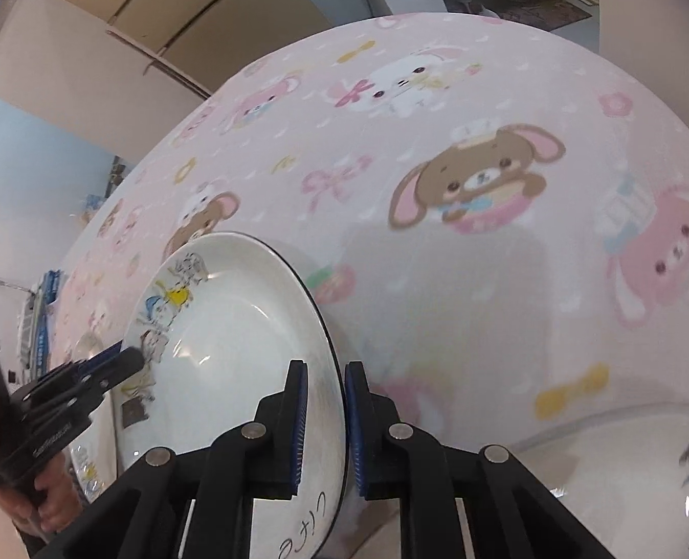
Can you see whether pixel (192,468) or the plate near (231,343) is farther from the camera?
The plate near (231,343).

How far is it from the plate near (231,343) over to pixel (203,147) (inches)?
8.4in.

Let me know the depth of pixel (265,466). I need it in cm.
6.7cm.

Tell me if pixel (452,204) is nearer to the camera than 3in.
No.

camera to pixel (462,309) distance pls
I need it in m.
0.127m.

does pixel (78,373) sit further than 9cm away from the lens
Yes.

